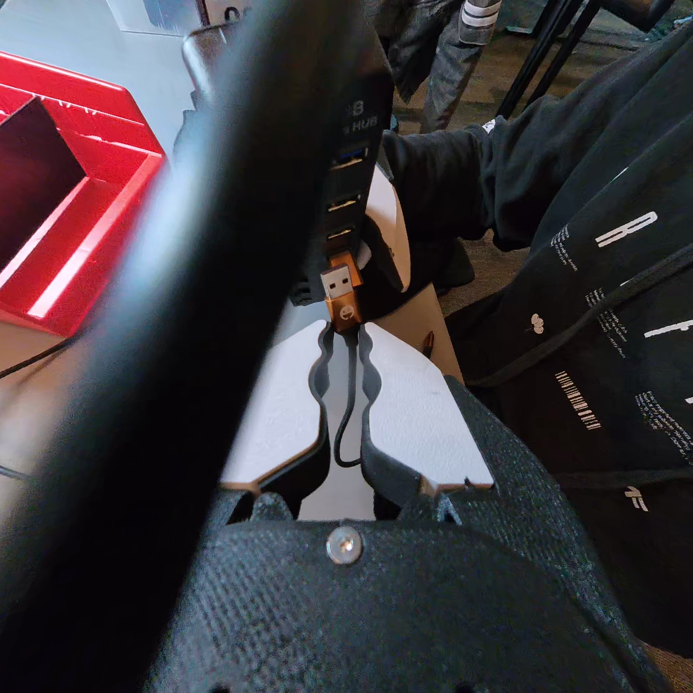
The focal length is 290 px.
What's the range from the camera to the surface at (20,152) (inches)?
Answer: 10.4 inches
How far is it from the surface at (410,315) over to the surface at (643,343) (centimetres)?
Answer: 18.8 centimetres
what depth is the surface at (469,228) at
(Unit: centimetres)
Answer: 35.6 centimetres
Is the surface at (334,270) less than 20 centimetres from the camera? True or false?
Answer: True
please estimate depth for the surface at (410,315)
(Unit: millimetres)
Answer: 329 millimetres
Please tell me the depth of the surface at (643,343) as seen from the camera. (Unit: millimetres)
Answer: 197 millimetres
